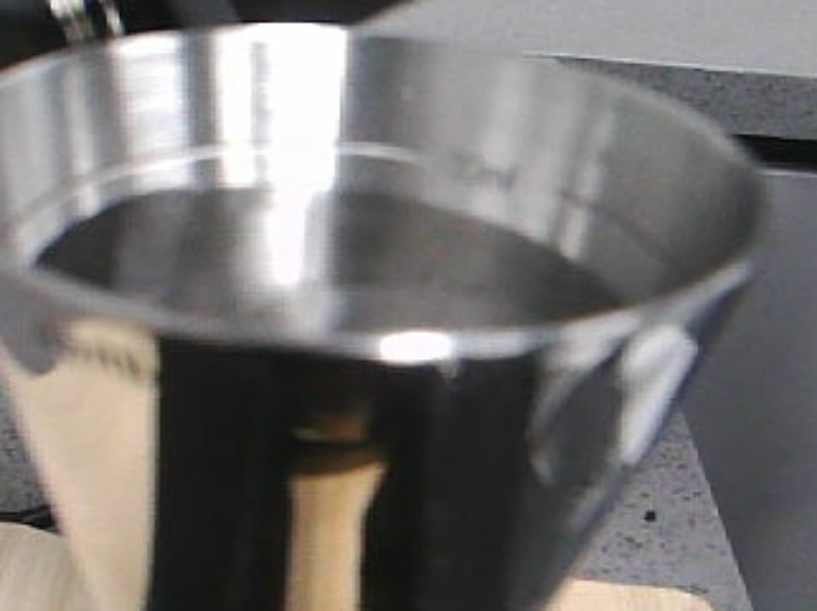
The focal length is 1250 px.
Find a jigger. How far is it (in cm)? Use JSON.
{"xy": [346, 308], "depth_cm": 10.2}
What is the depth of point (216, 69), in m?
0.10
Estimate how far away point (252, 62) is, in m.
0.10
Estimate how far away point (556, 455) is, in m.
0.06
